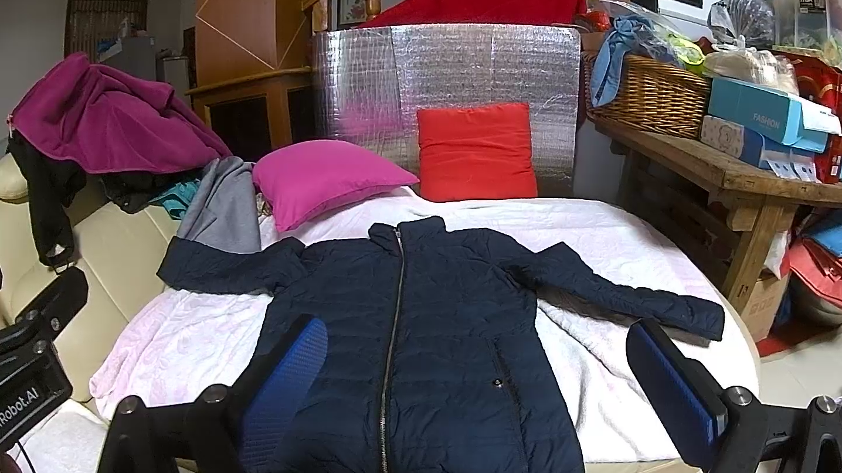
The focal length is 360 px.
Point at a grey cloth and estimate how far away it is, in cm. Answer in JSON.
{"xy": [221, 217], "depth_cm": 77.0}
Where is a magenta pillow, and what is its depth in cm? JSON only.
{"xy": [313, 177], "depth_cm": 82.0}
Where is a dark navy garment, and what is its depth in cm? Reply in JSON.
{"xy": [433, 397], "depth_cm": 41.2}
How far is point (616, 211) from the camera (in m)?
1.012
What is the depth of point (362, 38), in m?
1.158
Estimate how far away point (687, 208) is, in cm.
102.0
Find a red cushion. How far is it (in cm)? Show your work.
Pixel: (475, 154)
Endpoints: (420, 155), (530, 149)
Size in pixels = sqrt((530 - 420)^2 + (155 - 149)^2) = 110 px
Actual size ≈ 37.7 cm
Depth = focal length * actual size / size in pixels = 360 * 37.7 / 110 = 123.4 cm
